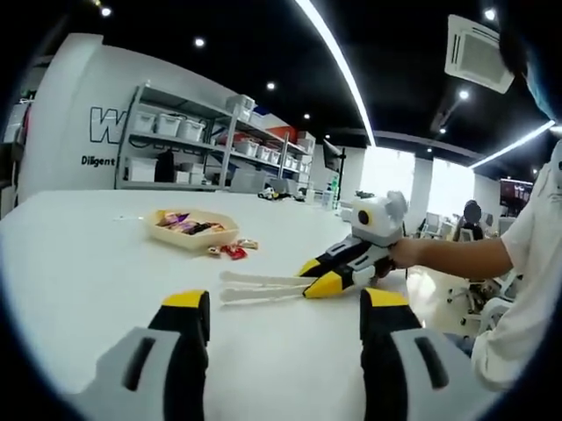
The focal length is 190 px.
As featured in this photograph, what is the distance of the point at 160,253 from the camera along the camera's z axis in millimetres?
241

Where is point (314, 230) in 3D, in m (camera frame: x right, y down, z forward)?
(0.099, 0.064, 0.597)

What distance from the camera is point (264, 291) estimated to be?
0.20 meters

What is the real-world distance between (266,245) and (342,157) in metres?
2.09

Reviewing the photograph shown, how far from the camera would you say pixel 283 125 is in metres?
4.46

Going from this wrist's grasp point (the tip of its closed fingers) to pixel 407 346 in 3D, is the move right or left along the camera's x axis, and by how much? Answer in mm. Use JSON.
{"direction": "right", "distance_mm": 49}

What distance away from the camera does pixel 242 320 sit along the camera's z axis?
15.4cm

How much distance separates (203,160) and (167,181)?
84.6 cm

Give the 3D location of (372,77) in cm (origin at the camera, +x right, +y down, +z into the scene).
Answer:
(149.3, -224.9, 225.8)

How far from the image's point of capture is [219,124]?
284.9 cm

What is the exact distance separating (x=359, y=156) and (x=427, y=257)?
5801 millimetres

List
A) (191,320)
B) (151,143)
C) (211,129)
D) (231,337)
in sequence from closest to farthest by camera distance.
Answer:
1. (191,320)
2. (231,337)
3. (151,143)
4. (211,129)

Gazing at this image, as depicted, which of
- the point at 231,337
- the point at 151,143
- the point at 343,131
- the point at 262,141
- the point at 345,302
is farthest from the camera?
the point at 343,131

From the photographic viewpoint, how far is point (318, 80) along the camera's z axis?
2.75 m

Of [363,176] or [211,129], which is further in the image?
[363,176]

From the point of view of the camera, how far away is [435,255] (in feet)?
0.77

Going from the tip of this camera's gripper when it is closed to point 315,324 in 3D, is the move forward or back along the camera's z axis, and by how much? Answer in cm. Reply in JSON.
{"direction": "forward", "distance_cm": 3.8}

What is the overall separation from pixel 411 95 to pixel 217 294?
387.4cm

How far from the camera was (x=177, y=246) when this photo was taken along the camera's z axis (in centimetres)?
28.4

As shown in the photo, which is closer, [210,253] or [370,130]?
[210,253]

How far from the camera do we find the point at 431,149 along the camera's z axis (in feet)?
13.03

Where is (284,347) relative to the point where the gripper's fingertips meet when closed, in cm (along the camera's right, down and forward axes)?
(0.2, 6.7, 0.3)

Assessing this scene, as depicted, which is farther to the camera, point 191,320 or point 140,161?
point 140,161

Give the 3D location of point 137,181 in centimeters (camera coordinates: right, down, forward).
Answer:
(-158.9, -31.0, 152.1)

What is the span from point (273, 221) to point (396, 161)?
5658 mm

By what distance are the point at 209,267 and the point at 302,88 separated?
3885 mm

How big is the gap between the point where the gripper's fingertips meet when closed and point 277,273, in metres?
0.15
